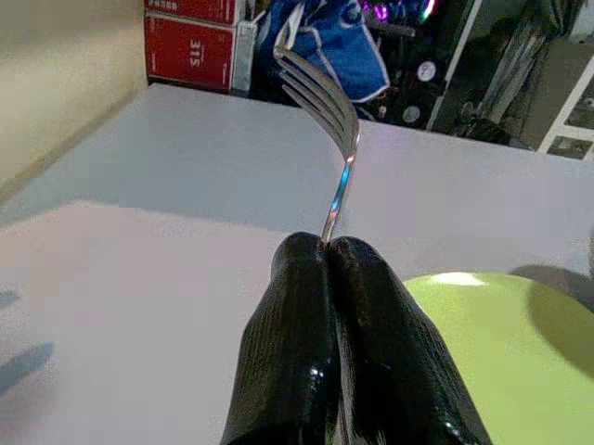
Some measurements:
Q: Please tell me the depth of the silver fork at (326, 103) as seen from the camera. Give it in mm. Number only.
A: 123
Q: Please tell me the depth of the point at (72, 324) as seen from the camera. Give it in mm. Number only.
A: 217
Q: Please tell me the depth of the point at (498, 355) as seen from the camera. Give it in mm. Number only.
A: 245
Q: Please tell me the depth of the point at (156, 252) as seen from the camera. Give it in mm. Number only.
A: 280
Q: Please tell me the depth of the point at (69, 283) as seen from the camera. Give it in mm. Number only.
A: 242
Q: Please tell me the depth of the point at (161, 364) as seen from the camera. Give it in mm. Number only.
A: 205
